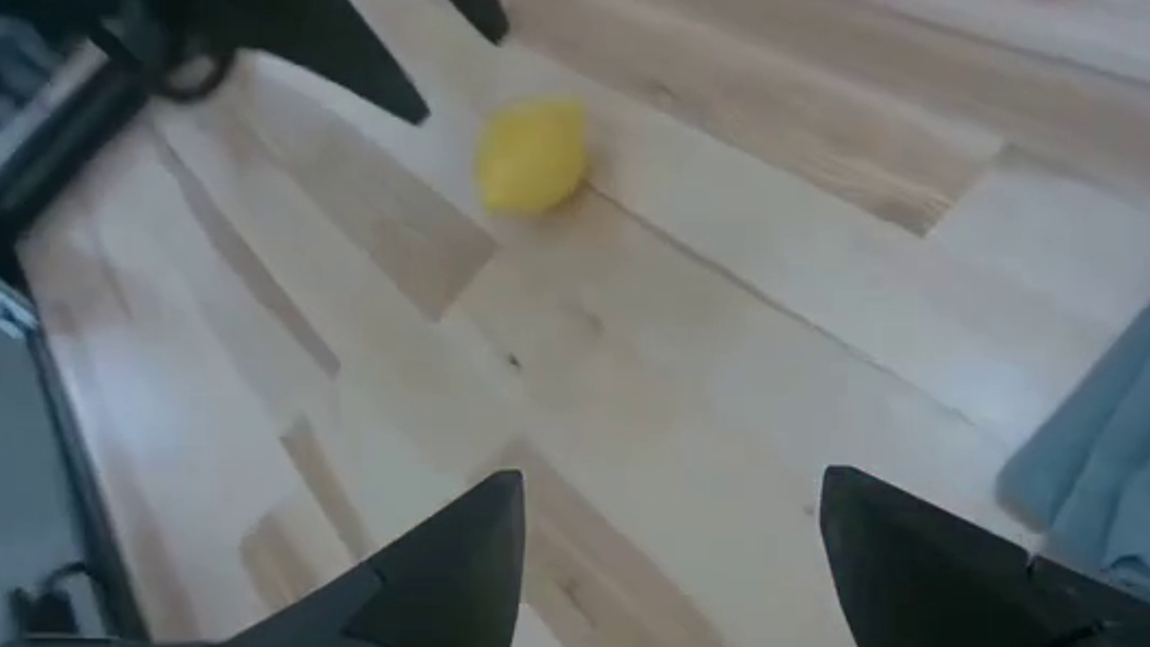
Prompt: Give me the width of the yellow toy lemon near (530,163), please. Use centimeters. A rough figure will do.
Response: ~4 cm

